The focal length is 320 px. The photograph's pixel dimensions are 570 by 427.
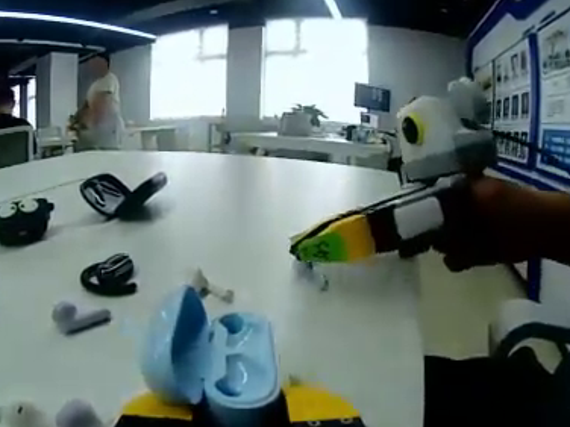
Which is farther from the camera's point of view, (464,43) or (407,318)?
(464,43)

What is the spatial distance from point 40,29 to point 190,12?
2.479m

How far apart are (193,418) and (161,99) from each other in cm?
583.4

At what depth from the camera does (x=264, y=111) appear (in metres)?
4.734

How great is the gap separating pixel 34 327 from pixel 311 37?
16.503 feet

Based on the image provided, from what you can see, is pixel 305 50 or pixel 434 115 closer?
pixel 434 115

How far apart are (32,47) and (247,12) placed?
3906mm

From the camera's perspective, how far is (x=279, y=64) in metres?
4.515

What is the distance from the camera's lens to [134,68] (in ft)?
16.765

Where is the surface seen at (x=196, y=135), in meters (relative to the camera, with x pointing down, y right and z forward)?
(-1.224, -1.345, 4.728)

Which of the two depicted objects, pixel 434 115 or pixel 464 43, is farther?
pixel 464 43

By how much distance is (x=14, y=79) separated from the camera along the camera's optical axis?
4.649 meters

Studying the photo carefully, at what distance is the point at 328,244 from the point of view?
0.204 m

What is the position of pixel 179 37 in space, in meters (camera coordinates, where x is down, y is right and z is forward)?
(-3.133, -1.722, 4.779)

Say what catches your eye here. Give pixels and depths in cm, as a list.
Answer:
- open case (212, 364): 8.5 cm

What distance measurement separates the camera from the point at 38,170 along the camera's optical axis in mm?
651

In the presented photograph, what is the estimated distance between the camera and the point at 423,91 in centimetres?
408.2

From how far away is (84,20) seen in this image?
3336 millimetres
